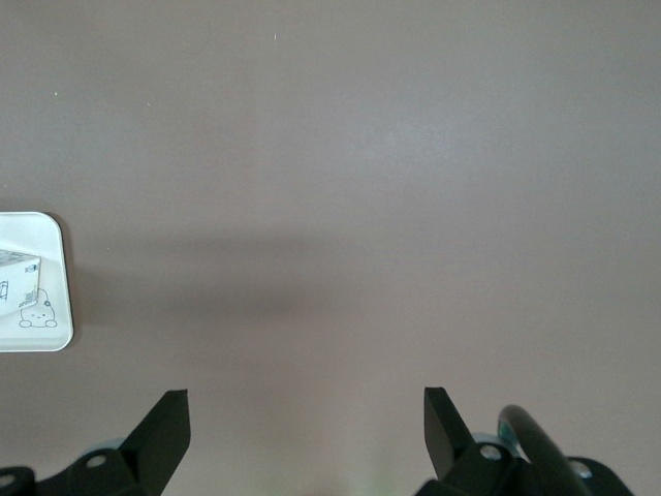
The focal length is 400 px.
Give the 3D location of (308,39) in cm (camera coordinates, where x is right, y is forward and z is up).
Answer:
(-3.4, 55.0, 29.1)

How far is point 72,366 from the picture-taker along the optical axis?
0.64 meters

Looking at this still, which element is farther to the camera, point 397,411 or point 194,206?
point 397,411

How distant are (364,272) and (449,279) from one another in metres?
0.13

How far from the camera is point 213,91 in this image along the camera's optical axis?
0.56m

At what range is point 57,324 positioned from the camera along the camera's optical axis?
2.040ft

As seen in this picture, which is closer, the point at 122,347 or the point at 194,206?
the point at 194,206

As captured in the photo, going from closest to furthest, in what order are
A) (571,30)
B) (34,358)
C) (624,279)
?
(571,30), (624,279), (34,358)

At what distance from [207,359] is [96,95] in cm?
42.4

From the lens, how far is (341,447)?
65.3cm

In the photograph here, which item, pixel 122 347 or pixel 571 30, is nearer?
pixel 571 30

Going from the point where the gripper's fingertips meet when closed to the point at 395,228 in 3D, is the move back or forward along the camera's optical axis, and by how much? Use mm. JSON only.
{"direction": "forward", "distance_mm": 427}

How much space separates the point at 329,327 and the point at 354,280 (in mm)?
83

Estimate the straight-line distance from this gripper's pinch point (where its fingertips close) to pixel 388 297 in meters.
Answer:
0.46

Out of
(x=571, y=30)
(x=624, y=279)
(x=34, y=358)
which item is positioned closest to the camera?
(x=571, y=30)

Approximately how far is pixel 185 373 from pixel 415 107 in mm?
537

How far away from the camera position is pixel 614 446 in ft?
2.10

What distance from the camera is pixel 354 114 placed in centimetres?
56.5

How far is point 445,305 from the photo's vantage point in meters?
0.61

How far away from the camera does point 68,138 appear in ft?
1.90

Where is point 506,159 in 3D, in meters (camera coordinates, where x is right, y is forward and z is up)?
(0.249, 0.571, 0.129)

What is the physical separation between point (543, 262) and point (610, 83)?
26.5 centimetres

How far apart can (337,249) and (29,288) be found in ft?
1.58

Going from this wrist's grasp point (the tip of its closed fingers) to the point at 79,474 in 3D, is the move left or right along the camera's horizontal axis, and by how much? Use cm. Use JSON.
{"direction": "left", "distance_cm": 5.2}

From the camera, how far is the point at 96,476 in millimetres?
97

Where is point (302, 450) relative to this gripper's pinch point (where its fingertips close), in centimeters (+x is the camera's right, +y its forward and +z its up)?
(-4.0, 49.2, -27.1)

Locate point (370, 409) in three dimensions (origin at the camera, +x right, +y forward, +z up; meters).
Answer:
(0.060, 0.640, -0.257)
